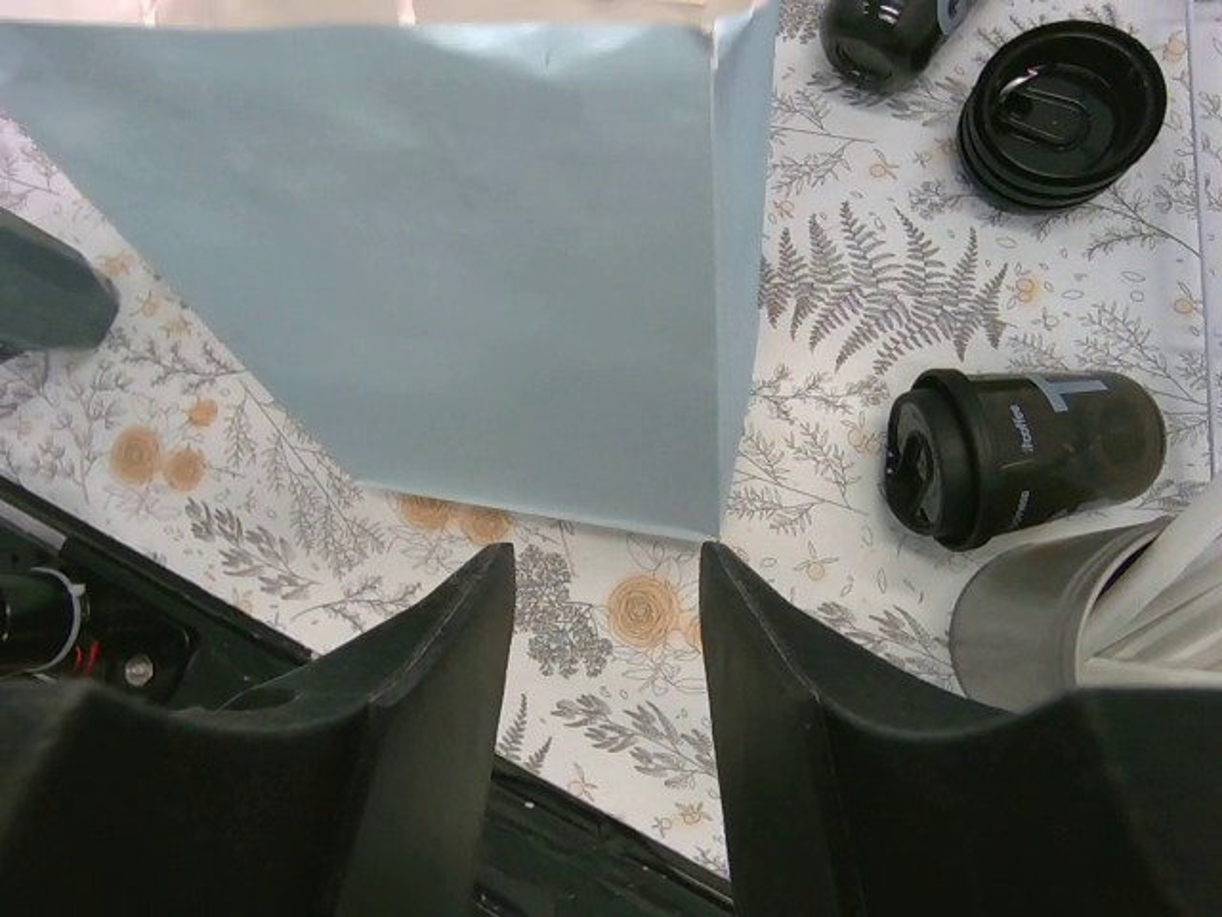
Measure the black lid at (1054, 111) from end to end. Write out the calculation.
True size ≈ 8.9 cm
Edge pixels: (996, 53), (1119, 176)
Size in the image = √((1119 - 996)² + (176 - 53)²) = 174 px
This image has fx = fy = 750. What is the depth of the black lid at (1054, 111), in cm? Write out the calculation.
Depth = focal length · true size / size in the image = 750 · 8.9 / 174 = 38.4 cm
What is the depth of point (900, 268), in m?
0.426
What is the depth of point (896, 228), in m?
0.430
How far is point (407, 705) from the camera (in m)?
0.075
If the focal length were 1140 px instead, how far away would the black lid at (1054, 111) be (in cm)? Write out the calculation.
Depth = focal length · true size / size in the image = 1140 · 8.9 / 174 = 58.3 cm
